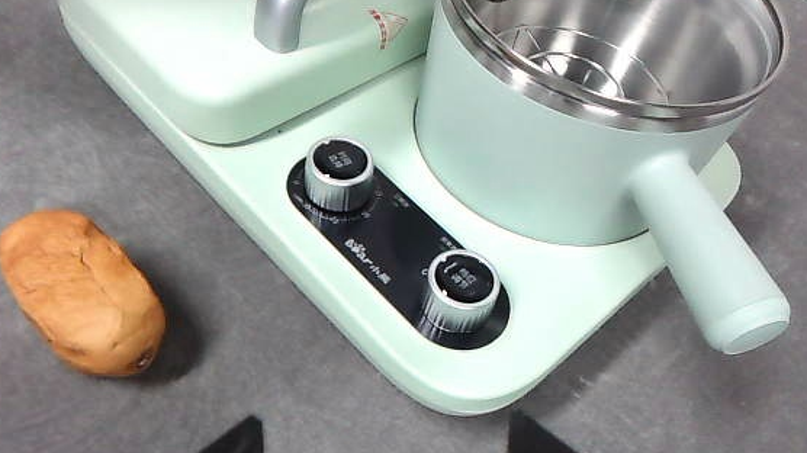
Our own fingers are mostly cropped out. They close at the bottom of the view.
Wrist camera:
Horizontally, the potato located at (74, 282) is offset from the gripper to the left.
Along the tool axis, the potato located at (74, 282) sits beyond the tool tip by 17 cm.
